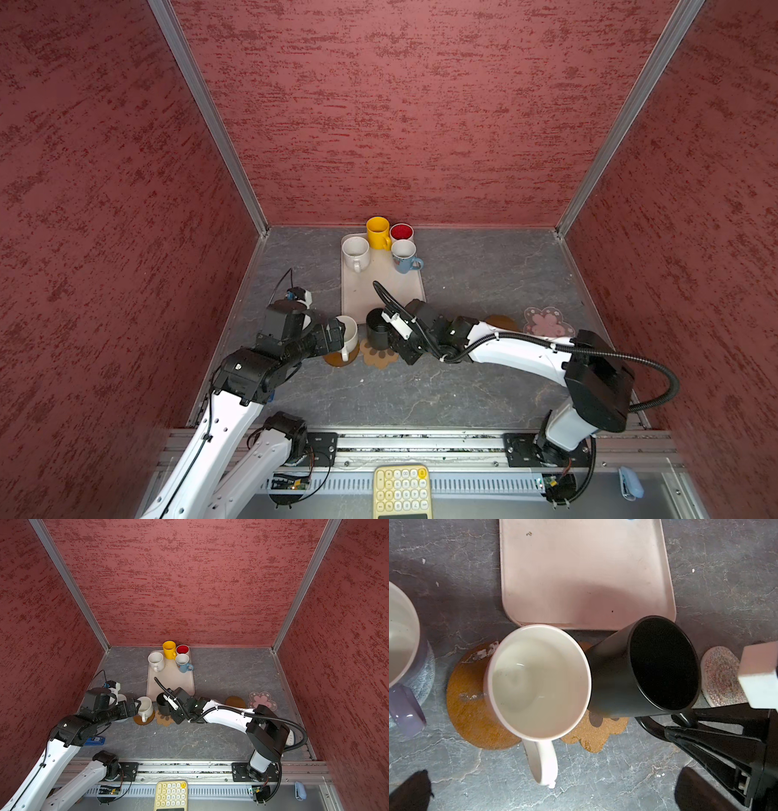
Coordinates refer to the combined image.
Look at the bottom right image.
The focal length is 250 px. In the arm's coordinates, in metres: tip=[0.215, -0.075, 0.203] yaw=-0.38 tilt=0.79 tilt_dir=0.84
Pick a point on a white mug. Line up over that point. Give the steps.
White mug: at (539, 685)
Where the gripper would land: (491, 738)
Gap right in the picture ≈ 0.046 m
Gap up in the picture ≈ 0.050 m
Picture right, in the arm's axes = (cos(yaw), sin(yaw)) = (cos(-0.38), sin(-0.38)) = (0.929, -0.371)
Picture up, in the arm's axes = (-sin(yaw), cos(yaw)) = (0.371, 0.929)
Move = gap right · picture right + gap up · picture up = 0.046 · (0.929, -0.371) + 0.050 · (0.371, 0.929) = (0.061, 0.029) m
Goal = tip + move = (0.215, -0.075) + (0.061, 0.029) = (0.276, -0.046) m
Distance to move = √(0.061² + 0.029²) = 0.068 m
Already lined up (within 0.02 m)? 0.068 ≥ 0.02, so no
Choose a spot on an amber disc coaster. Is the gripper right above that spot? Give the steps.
Amber disc coaster: at (469, 712)
Where the gripper would land: (491, 738)
Gap right in the picture ≈ -0.024 m
Gap up in the picture ≈ 0.025 m
Picture right, in the arm's axes = (cos(yaw), sin(yaw)) = (cos(-0.38), sin(-0.38)) = (0.929, -0.371)
Picture up, in the arm's axes = (-sin(yaw), cos(yaw)) = (0.371, 0.929)
Move = gap right · picture right + gap up · picture up = -0.024 · (0.929, -0.371) + 0.025 · (0.371, 0.929) = (-0.013, 0.032) m
Goal = tip + move = (0.215, -0.075) + (-0.013, 0.032) = (0.202, -0.043) m
Distance to move = √((-0.013)² + 0.032²) = 0.035 m
Lined up (within 0.02 m)? 0.035 ≥ 0.02, so no
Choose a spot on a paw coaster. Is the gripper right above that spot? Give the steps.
Paw coaster: at (600, 733)
Where the gripper would land: (491, 738)
Gap right in the picture ≈ 0.131 m
Gap up in the picture ≈ 0.000 m
Picture right, in the arm's axes = (cos(yaw), sin(yaw)) = (cos(-0.38), sin(-0.38)) = (0.929, -0.371)
Picture up, in the arm's axes = (-sin(yaw), cos(yaw)) = (0.371, 0.929)
Move = gap right · picture right + gap up · picture up = 0.131 · (0.929, -0.371) + 0.000 · (0.371, 0.929) = (0.122, -0.049) m
Goal = tip + move = (0.215, -0.075) + (0.122, -0.049) = (0.337, -0.124) m
Distance to move = √(0.122² + (-0.049)²) = 0.131 m
Lined up (within 0.02 m)? 0.131 ≥ 0.02, so no
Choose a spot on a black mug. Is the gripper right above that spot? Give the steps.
Black mug: at (654, 662)
Where the gripper would land: (491, 738)
Gap right in the picture ≈ 0.160 m
Gap up in the picture ≈ 0.071 m
Picture right, in the arm's axes = (cos(yaw), sin(yaw)) = (cos(-0.38), sin(-0.38)) = (0.929, -0.371)
Picture up, in the arm's axes = (-sin(yaw), cos(yaw)) = (0.371, 0.929)
Move = gap right · picture right + gap up · picture up = 0.160 · (0.929, -0.371) + 0.071 · (0.371, 0.929) = (0.175, 0.007) m
Goal = tip + move = (0.215, -0.075) + (0.175, 0.007) = (0.390, -0.068) m
Distance to move = √(0.175² + 0.007²) = 0.175 m
Lined up (within 0.02 m)? 0.175 ≥ 0.02, so no
